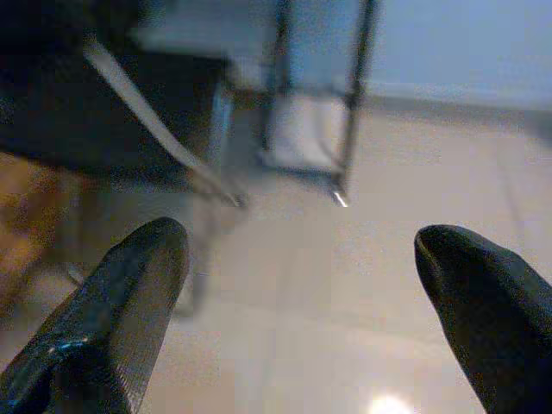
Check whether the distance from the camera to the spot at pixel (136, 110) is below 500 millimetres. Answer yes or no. Yes
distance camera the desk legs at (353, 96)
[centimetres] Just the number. 89.2
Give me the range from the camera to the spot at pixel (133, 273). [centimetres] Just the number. 6.9
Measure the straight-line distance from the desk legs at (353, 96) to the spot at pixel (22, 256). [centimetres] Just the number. 87.8
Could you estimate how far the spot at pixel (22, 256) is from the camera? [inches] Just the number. 31.4
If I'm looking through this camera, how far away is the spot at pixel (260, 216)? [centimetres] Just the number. 94.0
